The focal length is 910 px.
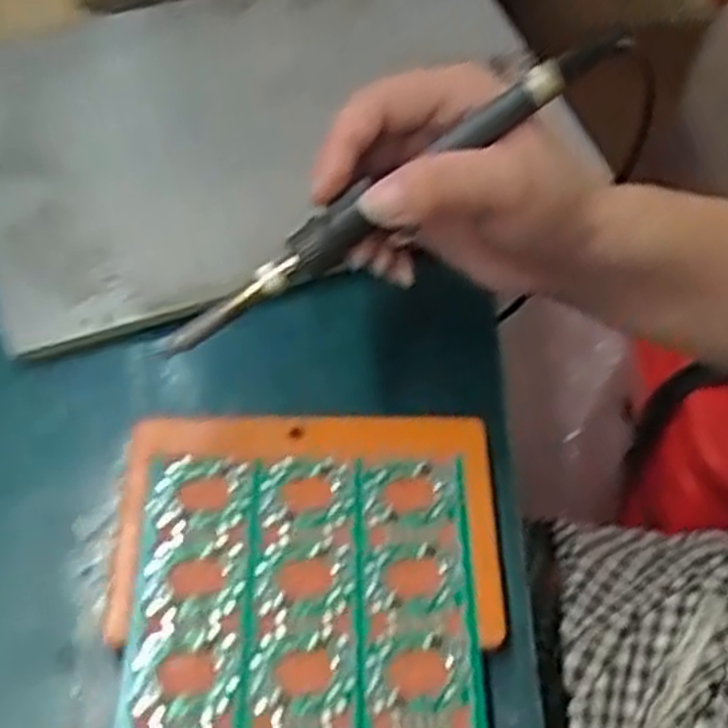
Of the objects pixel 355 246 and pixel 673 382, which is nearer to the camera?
pixel 355 246

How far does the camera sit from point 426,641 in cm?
31.5

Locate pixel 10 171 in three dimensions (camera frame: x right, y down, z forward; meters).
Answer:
(-0.167, -0.091, 0.432)

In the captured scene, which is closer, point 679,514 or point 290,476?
point 290,476

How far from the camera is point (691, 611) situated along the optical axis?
0.421 metres

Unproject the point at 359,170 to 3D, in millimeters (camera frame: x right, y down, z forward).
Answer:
(-2, -71, 337)

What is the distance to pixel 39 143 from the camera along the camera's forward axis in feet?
1.440

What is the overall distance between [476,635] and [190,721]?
101 mm

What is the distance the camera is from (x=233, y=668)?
30.7 cm

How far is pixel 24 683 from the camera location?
0.316 m

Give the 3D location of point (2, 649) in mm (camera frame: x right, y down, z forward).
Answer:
(-129, 102, 321)

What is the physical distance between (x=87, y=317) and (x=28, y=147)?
0.094 metres

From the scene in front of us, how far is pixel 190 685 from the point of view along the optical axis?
0.999 ft

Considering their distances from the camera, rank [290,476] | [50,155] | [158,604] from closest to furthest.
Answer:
[158,604]
[290,476]
[50,155]

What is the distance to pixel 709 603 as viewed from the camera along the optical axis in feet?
1.378

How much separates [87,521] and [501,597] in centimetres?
16.2

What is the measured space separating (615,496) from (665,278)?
48.0cm

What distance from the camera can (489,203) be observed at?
33.5cm

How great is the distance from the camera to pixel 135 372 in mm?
401

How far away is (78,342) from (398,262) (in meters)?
0.149

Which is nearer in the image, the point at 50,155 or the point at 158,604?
the point at 158,604

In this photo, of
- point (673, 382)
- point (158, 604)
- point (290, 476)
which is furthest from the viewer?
point (673, 382)

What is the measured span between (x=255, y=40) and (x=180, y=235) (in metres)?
0.172
